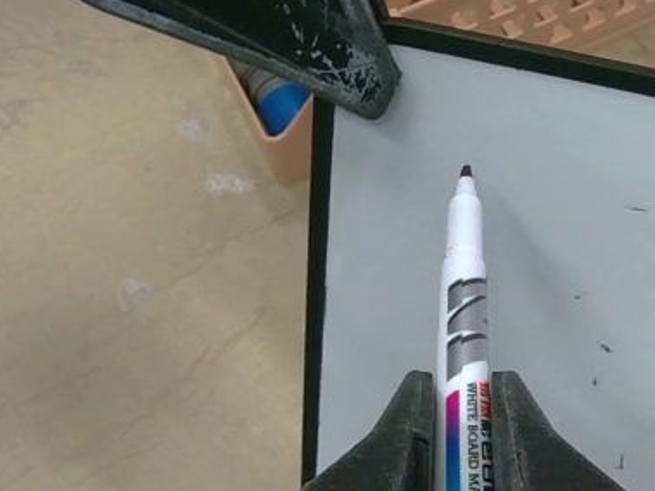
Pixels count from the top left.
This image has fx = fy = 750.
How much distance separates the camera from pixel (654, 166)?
18.4 cm

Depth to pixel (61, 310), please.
37.7 cm

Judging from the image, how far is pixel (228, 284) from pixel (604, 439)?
20.1 cm

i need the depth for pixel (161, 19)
18.5 cm

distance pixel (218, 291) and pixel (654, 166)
23.4 cm

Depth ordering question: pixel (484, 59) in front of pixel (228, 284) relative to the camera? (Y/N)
Y

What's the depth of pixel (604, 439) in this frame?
23.2 cm

